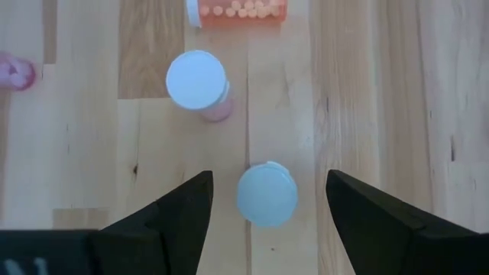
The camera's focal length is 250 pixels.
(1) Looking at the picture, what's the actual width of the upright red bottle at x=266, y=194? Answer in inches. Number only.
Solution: 1.0
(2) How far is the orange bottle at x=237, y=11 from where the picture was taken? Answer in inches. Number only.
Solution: 6.6
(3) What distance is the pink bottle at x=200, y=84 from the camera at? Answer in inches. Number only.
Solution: 4.2
